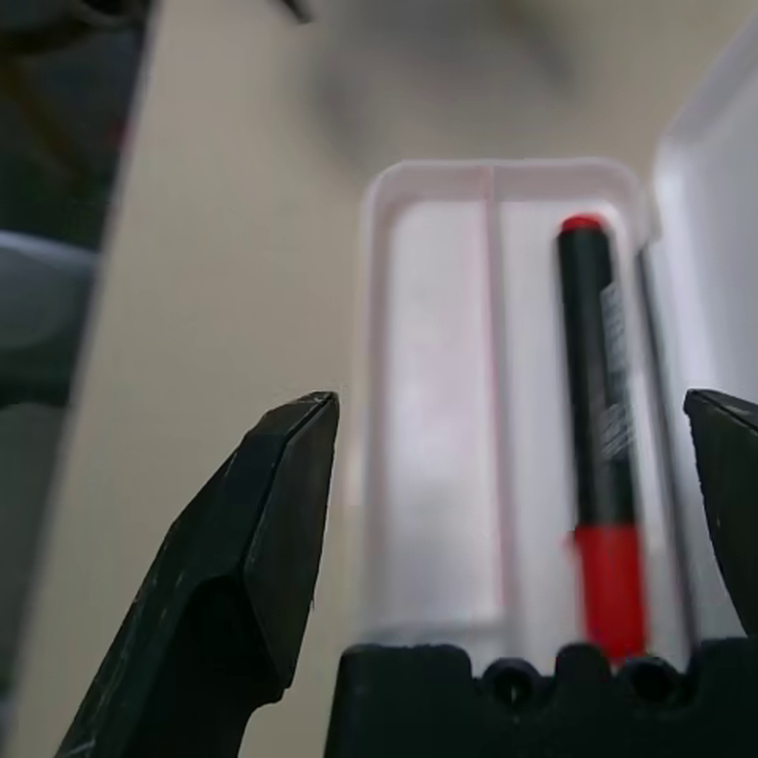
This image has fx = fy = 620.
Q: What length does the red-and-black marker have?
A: approx. 121 mm
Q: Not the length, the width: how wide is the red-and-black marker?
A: approx. 14 mm
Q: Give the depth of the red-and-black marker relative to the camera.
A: approx. 165 mm
